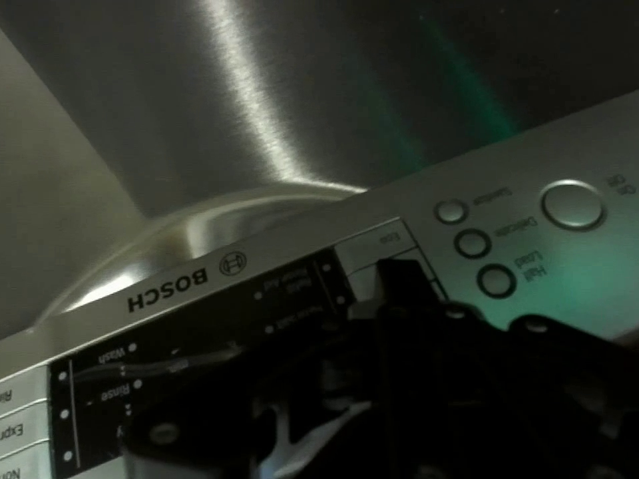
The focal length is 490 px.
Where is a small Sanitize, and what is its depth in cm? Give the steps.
Pixel: (451, 211)
Endpoints: (435, 215), (467, 209)
Apparent span = sqrt((467 - 435)**2 + (215 - 209)**2) = 33 px
Physical span ~ 1.3 cm
Depth = focal length * physical span / apparent span = 490 * 1.3 / 33 = 19.3 cm
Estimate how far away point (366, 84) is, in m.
0.284
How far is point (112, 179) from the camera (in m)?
0.285
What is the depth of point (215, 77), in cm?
33.2
